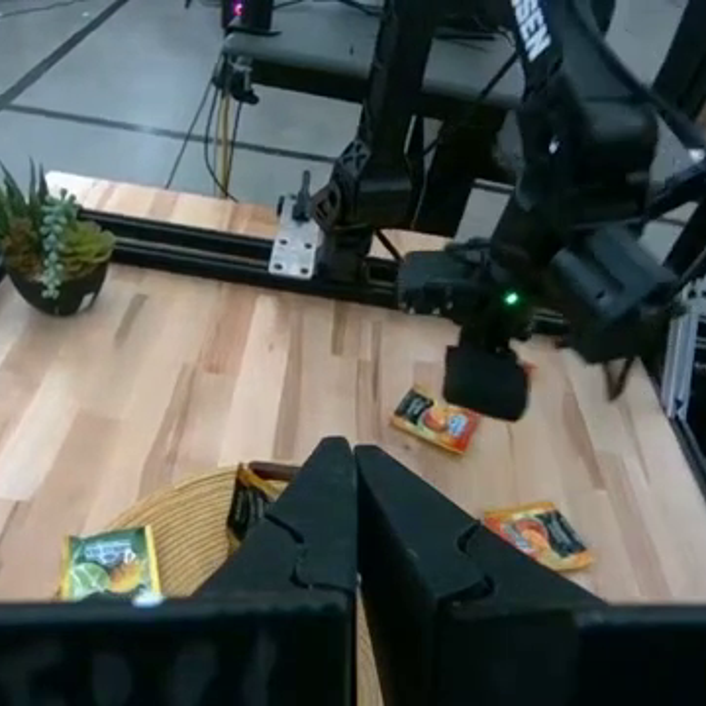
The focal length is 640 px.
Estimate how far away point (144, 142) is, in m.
2.80
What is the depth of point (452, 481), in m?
0.56
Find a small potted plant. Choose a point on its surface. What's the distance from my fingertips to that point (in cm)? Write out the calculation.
Where the fingertips would meet: at (360, 470), depth ≈ 11.0 cm
Small potted plant: at (53, 246), depth ≈ 60.3 cm
Ahead = object depth - fingertip depth = 60.3 - 11.0 = 49.3 cm
Right of the fingertips ≈ -24.6 cm
Down from the fingertips ≈ -12.6 cm
Straight-line distance = √(ahead² + right² + down²) = √(49.3² + (-24.6)² + (-12.6)²) = 56.5 cm
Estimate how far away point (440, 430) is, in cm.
60.2
